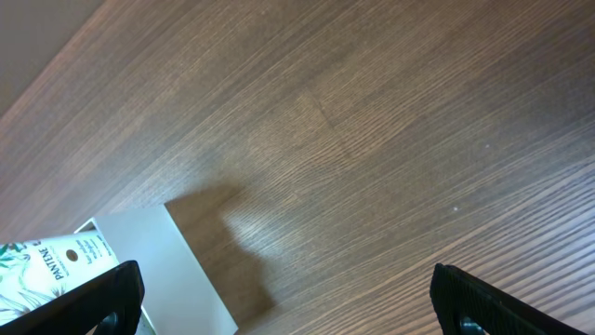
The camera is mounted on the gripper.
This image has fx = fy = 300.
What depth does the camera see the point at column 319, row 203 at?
337 millimeters.

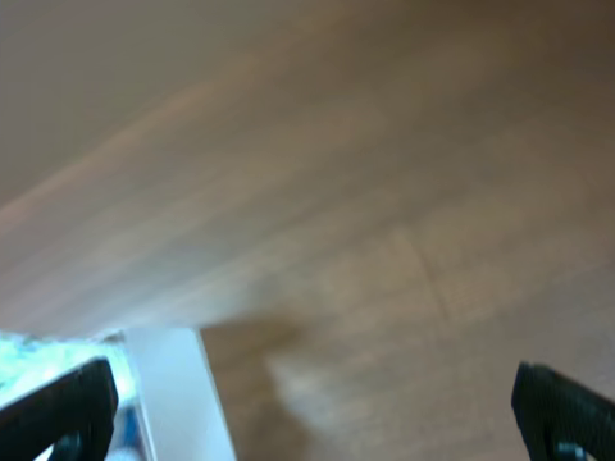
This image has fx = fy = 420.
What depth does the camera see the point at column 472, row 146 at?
380 millimeters.

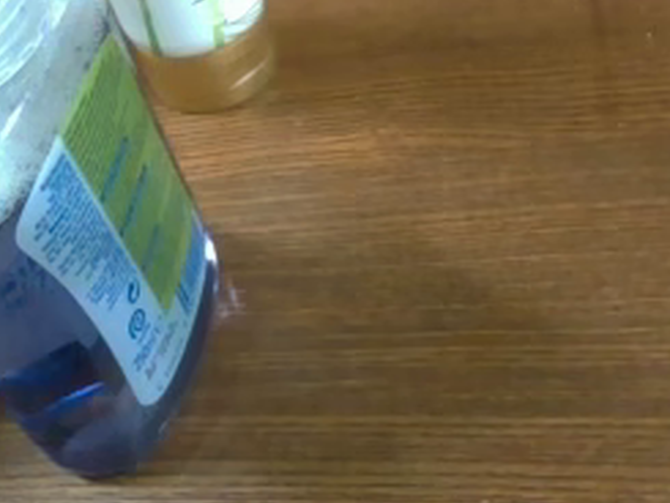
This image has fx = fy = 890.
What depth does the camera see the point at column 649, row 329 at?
229 millimeters.

